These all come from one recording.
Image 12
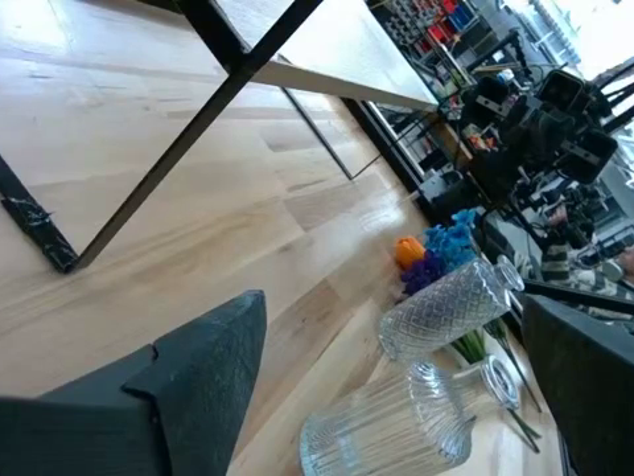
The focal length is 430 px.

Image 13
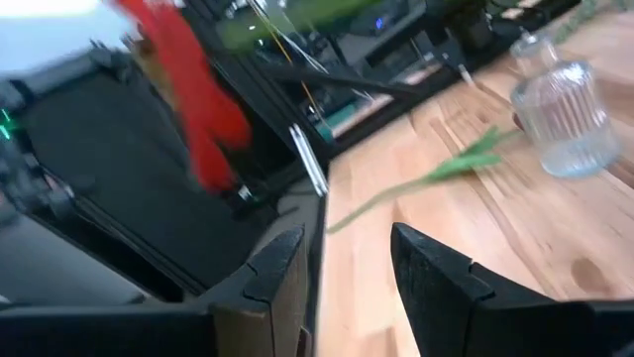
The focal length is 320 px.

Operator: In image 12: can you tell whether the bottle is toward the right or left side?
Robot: right
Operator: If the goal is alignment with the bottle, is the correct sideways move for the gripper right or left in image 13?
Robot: right
